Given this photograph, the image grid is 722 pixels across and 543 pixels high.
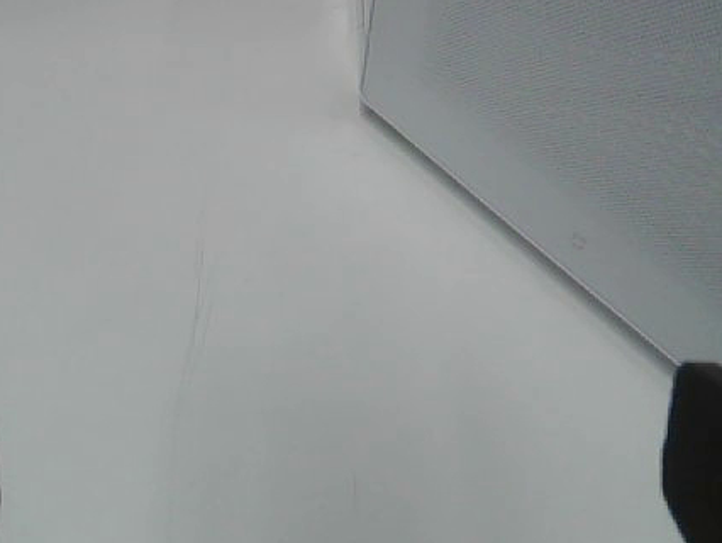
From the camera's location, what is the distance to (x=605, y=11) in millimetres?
356

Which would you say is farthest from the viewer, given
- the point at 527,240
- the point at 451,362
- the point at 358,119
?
the point at 358,119

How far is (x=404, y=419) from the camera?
15.49 inches

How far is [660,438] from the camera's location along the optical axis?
0.399m

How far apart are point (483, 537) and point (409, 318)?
11.4 cm

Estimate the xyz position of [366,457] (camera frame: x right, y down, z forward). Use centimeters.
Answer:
(0.3, 8.3, 38.0)

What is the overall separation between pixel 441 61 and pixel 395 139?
73 mm

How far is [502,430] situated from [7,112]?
13.68 inches

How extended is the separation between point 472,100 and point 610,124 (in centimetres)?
9.1

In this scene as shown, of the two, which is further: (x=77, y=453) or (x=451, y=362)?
(x=451, y=362)

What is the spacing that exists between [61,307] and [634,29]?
0.297m

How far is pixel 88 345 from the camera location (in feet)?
1.328

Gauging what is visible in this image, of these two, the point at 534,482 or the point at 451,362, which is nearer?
the point at 534,482

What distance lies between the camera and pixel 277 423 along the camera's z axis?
15.22 inches

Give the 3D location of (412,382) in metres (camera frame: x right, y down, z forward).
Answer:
(0.025, 0.053, 0.406)

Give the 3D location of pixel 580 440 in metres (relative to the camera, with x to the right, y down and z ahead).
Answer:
(0.101, 0.077, 0.395)

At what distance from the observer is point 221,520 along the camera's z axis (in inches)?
14.01

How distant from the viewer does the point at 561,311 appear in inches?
17.33

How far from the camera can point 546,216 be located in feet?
1.475

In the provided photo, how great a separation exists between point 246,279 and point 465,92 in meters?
0.155

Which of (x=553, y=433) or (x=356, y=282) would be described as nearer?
(x=553, y=433)

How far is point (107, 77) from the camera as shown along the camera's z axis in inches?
20.99

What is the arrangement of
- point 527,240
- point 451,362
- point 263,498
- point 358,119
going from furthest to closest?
point 358,119
point 527,240
point 451,362
point 263,498
